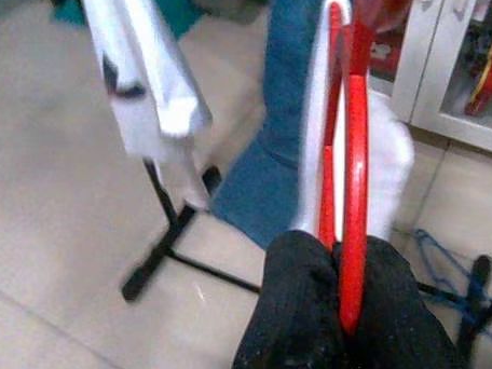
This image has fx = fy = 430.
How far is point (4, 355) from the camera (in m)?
0.844
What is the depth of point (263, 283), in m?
0.076
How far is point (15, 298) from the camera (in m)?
0.910
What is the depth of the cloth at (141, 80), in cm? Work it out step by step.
Physical size ≈ 8.7 cm
Opposite edges: (108, 91), (187, 66)
Size in the image = √((187 - 108)² + (91 - 66)²) = 83 px
Distance from the camera = focal length × physical size / size in the image = 430 × 8.7 / 83 = 45.1 cm
